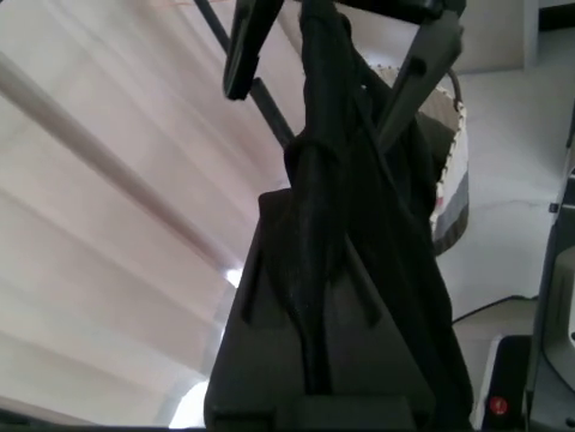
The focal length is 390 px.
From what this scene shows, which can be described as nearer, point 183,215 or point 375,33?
point 183,215

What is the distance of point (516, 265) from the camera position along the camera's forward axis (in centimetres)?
106.9

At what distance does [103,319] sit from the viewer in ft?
3.263

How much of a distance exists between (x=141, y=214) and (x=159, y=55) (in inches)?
16.70

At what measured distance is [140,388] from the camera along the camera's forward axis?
1.125 metres

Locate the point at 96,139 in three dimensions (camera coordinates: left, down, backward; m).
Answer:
(0.467, -0.186, -0.920)

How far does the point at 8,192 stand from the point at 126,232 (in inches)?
11.71

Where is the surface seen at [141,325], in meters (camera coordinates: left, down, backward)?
(0.416, 0.314, -1.084)

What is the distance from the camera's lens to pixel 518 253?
108.5 cm

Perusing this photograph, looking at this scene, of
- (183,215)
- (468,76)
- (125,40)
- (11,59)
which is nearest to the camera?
(11,59)

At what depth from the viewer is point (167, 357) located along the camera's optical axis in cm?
115.0

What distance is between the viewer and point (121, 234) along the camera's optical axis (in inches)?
39.65

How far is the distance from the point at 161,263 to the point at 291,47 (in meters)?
0.904

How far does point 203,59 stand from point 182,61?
0.254 ft

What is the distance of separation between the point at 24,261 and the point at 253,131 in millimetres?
796

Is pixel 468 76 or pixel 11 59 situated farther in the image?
pixel 468 76

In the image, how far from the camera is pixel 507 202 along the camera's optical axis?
1185 millimetres

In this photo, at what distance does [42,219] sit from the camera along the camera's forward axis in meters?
0.846

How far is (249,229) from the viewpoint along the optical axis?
134.5 cm

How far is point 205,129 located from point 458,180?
705mm

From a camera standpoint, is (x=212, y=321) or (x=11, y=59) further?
(x=212, y=321)

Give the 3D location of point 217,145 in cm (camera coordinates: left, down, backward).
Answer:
(22.0, -21.8, -121.1)

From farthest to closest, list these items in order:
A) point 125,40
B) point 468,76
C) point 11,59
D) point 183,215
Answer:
1. point 468,76
2. point 183,215
3. point 125,40
4. point 11,59
